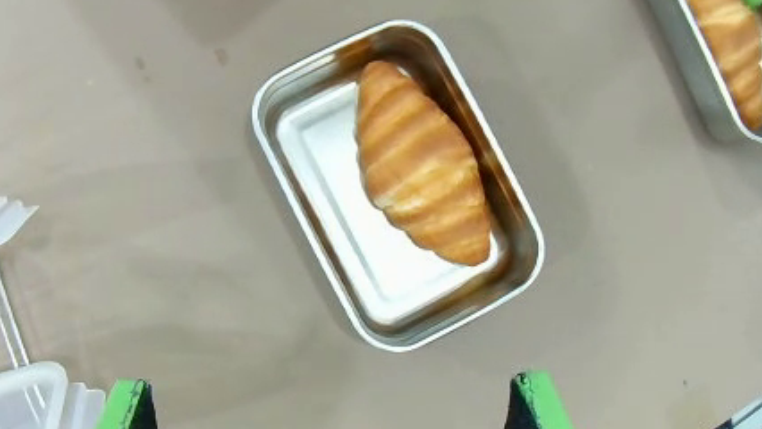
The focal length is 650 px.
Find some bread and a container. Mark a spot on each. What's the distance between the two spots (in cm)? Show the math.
Bread: pixel (415, 156), depth ≈ 39.0 cm
Container: pixel (405, 295), depth ≈ 42.7 cm
Difference in the image plane ≈ 9.0 cm
Depth difference = 42.7 - 39.0 = 3.7 cm
Straight-line distance = √(difference in the image plane² + depth difference²) = √(9.0² + 3.7²) = 9.7 cm
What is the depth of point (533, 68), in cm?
44.0
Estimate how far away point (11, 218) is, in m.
0.342
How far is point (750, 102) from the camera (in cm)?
40.6
